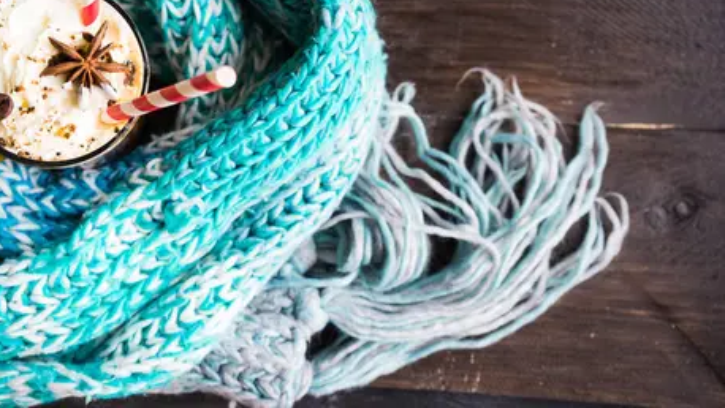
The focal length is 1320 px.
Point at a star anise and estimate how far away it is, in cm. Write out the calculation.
Pixel: (86, 60)
Edges: (46, 65), (127, 65)
Apparent size = 127 − 46 = 81 px
True size ≈ 3.6 cm
Distance = focal length × true size / apparent size = 1320 × 3.6 / 81 = 58.7 cm
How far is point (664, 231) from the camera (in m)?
0.722
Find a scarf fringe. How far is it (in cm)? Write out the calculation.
Pixel: (458, 234)
Edges: (312, 361), (603, 130)
Apparent size = √((603 − 312)² + (361 − 130)²) = 372 px
True size ≈ 19.9 cm
Distance = focal length × true size / apparent size = 1320 × 19.9 / 372 = 70.6 cm
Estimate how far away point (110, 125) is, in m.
0.606
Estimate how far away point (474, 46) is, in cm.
72.5
